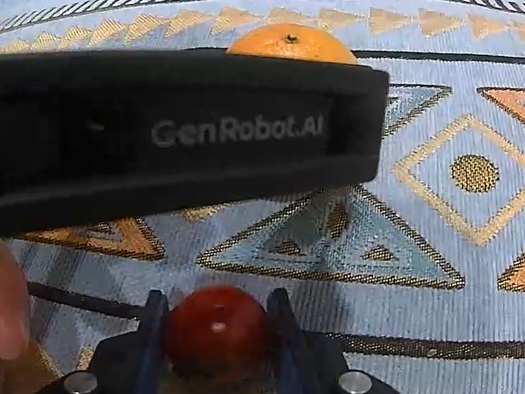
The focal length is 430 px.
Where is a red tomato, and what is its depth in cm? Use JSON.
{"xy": [216, 336], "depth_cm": 10.6}
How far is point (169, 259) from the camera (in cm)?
14.7
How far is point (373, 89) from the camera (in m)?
0.061
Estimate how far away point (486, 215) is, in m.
0.126
